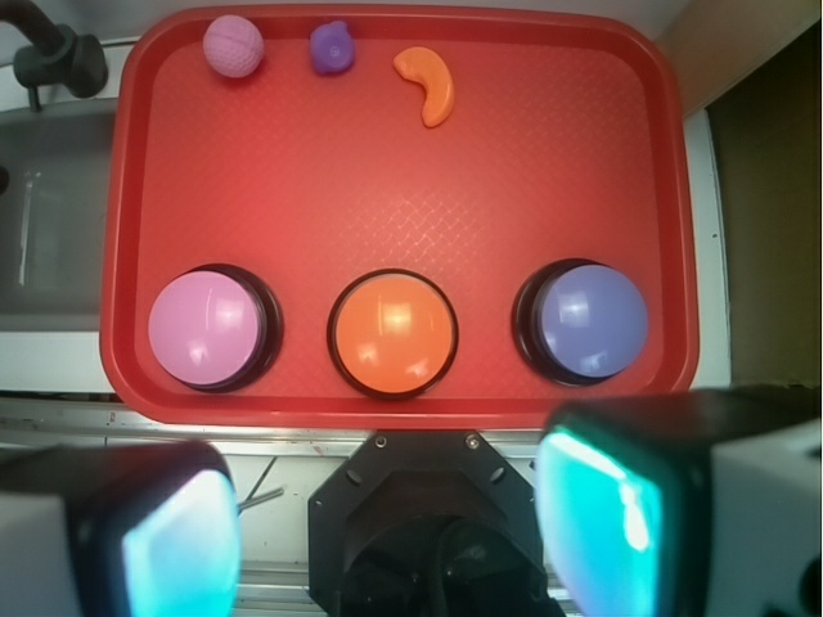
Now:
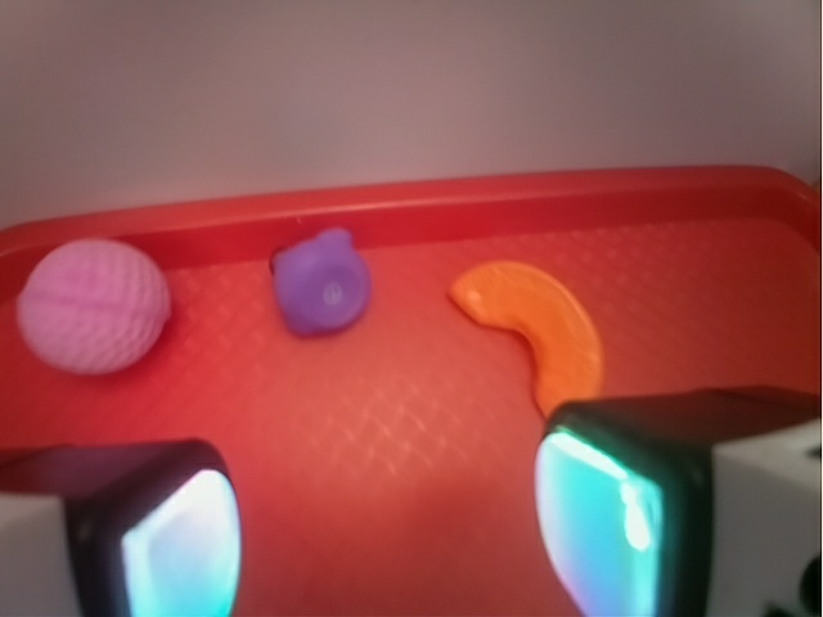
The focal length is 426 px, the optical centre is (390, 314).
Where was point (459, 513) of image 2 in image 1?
[377, 155]
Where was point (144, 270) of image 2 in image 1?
[255, 32]
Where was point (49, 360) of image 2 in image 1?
[215, 64]
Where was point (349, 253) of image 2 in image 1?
[345, 34]
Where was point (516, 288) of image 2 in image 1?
[422, 61]
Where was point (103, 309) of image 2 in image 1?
[239, 44]
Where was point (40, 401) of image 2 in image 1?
[203, 89]
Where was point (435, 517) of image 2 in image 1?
[366, 155]
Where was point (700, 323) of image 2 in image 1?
[527, 98]
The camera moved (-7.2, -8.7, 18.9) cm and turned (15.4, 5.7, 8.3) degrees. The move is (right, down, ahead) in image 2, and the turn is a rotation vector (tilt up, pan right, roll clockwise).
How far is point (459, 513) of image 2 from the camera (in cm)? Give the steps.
Same point in image 1: (377, 155)
Lens distortion: small
With the camera's turn undone = (377, 155) rotated by (-15.4, -5.7, -8.3) degrees = (323, 281)
Shift in y = 281 - 513 = -232 px
Pixels from centre = 281 - 314 = -33 px
Depth = (focal length * move down - pixels from centre * move ahead) / shift = (426 * (-8.7) - (-33) * 18.9) / (-232) = (-3706.2 - (-623.7)) / (-232) = -3082.5 / (-232) = 13.3 cm
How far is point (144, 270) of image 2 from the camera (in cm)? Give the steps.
Same point in image 1: (255, 32)
Lens distortion: too large to triangulate
Estimated depth ≈ 12.7 cm
